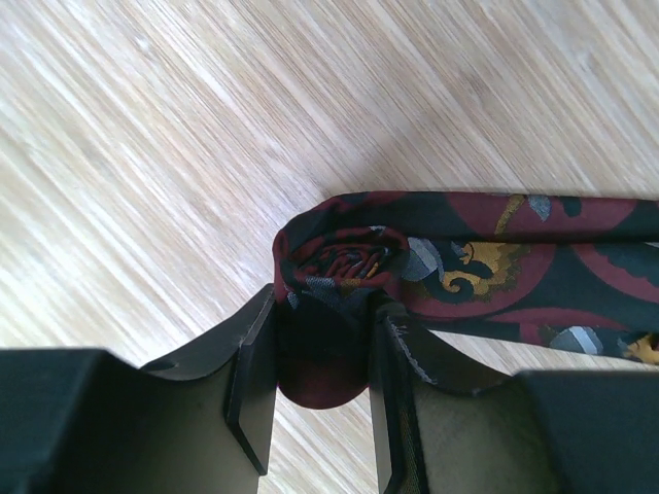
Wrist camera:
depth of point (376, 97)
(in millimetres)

153 mm.

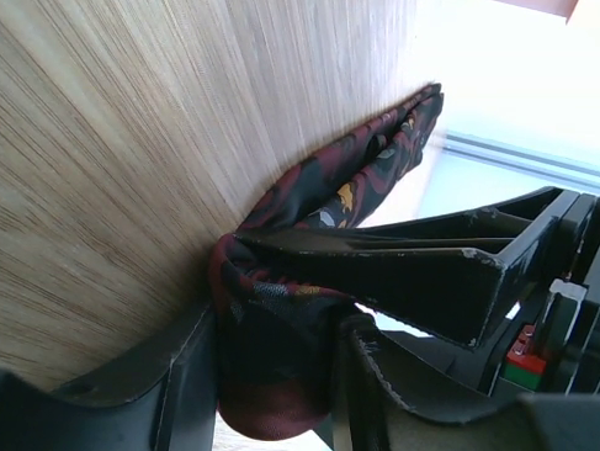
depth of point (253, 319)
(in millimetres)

120 mm.

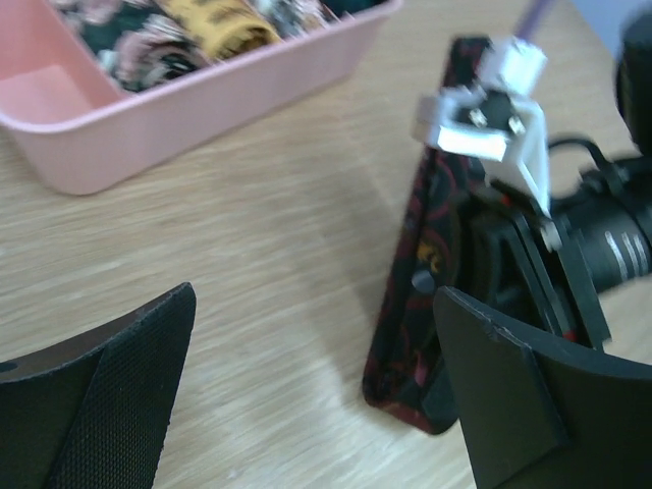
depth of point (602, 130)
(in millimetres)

498 mm.

